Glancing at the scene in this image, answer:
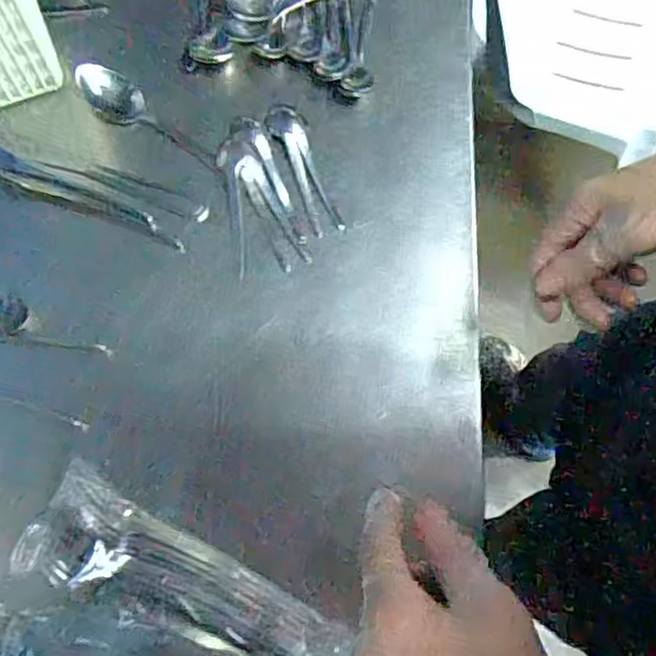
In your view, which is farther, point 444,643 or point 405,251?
point 405,251

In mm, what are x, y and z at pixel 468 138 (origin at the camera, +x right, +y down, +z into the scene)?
(123, -166, 568)

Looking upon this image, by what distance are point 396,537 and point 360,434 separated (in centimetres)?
19.3

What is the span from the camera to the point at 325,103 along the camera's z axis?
0.572 meters

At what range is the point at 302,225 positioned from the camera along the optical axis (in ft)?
1.778

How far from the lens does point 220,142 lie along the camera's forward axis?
0.563 m

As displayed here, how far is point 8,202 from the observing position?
1.762 feet

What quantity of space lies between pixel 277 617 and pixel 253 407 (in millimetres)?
150

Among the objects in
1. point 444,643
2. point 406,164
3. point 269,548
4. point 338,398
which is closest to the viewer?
point 444,643

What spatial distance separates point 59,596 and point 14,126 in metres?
0.388

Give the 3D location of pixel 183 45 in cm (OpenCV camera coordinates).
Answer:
(-13.1, -25.7, 58.9)

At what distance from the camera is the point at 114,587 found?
0.425 m

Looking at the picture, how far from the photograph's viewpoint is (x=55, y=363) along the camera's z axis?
49.3 centimetres

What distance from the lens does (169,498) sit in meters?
0.463

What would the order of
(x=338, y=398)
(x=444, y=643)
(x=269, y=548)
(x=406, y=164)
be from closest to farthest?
(x=444, y=643)
(x=269, y=548)
(x=338, y=398)
(x=406, y=164)

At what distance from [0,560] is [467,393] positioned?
35.0cm

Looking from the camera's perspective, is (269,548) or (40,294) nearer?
(269,548)

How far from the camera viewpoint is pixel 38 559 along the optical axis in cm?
43.2

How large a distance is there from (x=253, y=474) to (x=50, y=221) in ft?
0.871

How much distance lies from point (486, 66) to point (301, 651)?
1040mm

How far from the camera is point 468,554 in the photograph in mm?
297

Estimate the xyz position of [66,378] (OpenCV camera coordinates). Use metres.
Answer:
(-0.197, 0.038, 0.488)

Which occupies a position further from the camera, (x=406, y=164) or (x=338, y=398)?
(x=406, y=164)
